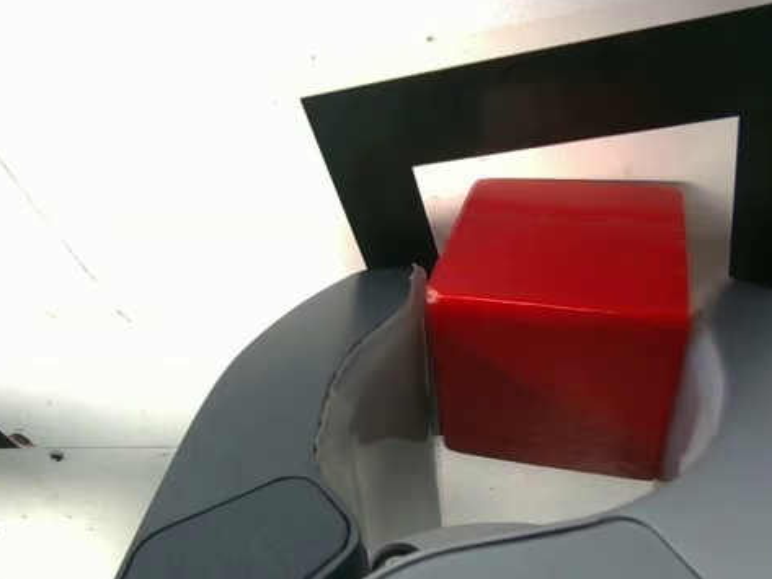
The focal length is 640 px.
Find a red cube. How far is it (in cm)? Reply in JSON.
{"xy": [560, 282], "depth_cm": 10.0}
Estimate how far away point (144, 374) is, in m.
0.197
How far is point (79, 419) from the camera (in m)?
0.223
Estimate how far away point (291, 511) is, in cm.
7.2
